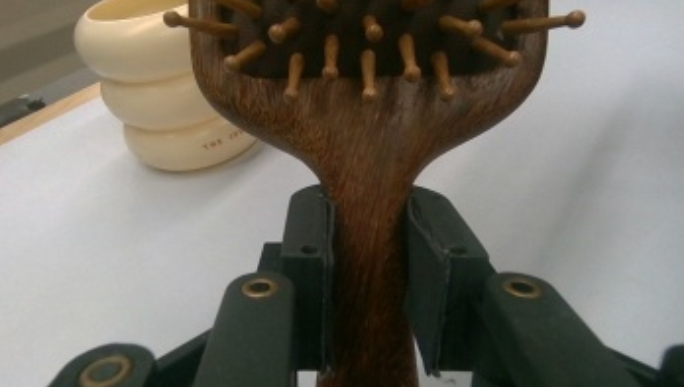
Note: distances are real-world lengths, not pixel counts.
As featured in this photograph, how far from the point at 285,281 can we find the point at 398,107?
0.037 m

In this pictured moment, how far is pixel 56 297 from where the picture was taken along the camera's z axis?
21.2 centimetres

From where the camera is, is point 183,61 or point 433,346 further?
point 183,61

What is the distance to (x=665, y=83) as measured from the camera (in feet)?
0.968

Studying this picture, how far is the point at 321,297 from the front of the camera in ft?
0.228

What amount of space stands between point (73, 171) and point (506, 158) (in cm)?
29.6

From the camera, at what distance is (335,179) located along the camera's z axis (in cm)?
8.0

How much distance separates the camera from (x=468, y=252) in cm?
6.6

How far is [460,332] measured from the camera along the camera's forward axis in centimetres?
6.8

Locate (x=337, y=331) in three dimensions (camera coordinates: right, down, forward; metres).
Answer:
(-0.001, 0.026, 0.082)

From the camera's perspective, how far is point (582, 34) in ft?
1.211

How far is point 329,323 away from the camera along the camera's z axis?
0.072 m

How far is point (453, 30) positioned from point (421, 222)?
35 millimetres

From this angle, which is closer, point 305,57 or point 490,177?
point 305,57

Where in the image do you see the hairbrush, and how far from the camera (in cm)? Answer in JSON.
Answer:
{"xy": [368, 158], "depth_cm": 7.9}

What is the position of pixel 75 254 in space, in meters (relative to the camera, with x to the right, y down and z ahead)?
(-0.152, 0.035, 0.235)

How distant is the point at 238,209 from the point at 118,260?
7.1 cm
